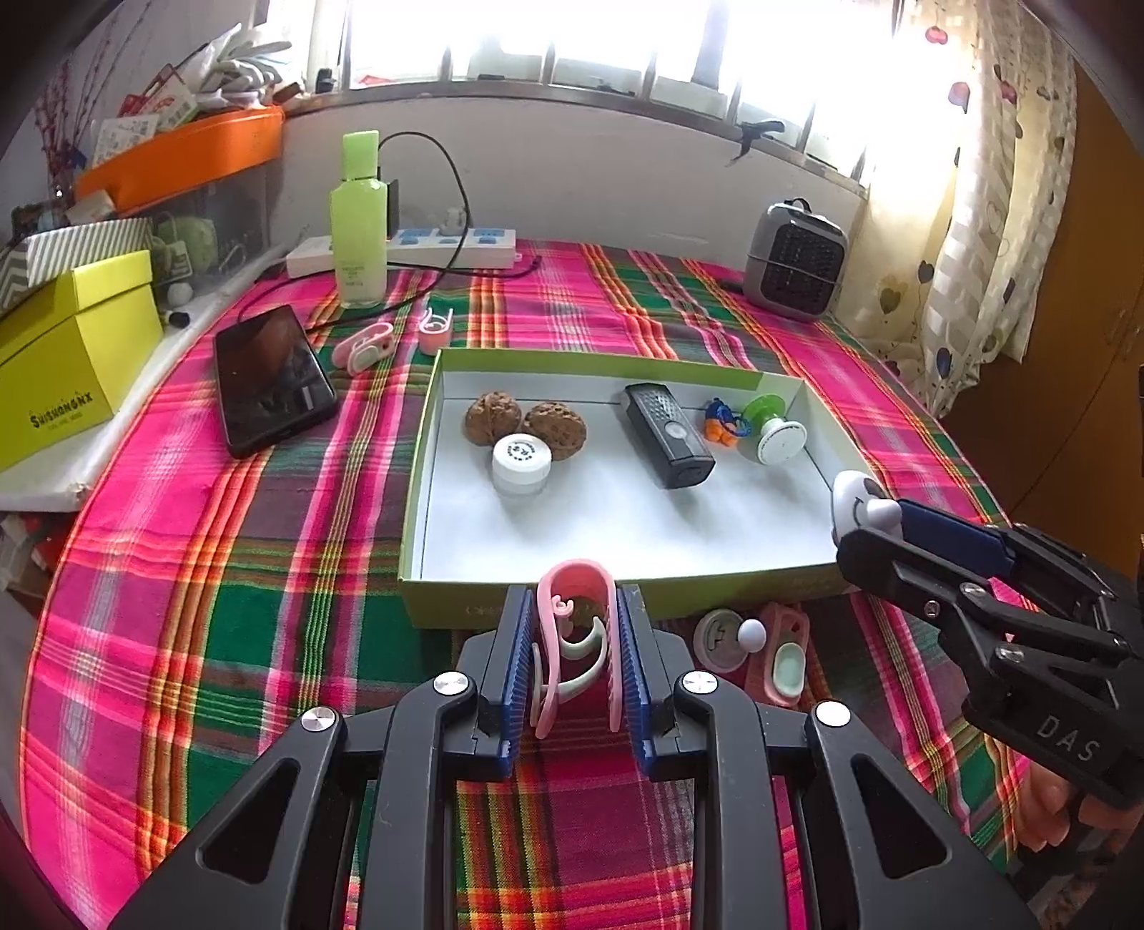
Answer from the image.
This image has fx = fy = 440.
The white cap @ (522, 460) sits 19.6 cm from the camera.
Out of the black phone and the green bottle, closest to the camera is the black phone.
Measured across, the white cap @ (522, 460) comes to 2.6 cm.
The pink-and-mint clip @ (371, 343) is at a depth of 25.6 cm.
